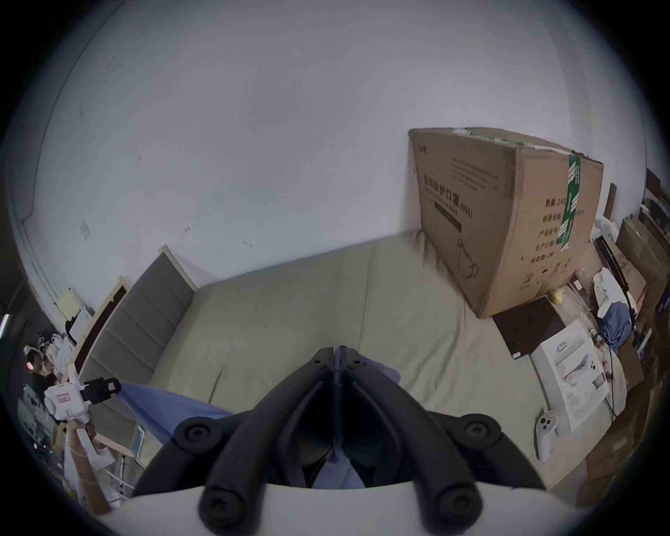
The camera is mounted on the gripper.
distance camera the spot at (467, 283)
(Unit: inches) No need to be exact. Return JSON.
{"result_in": 22}
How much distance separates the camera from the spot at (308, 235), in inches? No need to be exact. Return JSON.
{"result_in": 39}
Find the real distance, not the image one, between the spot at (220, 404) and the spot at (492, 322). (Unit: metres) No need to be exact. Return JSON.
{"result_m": 0.92}
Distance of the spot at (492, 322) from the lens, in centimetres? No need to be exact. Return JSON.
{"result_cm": 47}
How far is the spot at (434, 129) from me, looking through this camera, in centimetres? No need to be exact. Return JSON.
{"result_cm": 65}
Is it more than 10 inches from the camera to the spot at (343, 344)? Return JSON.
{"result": true}
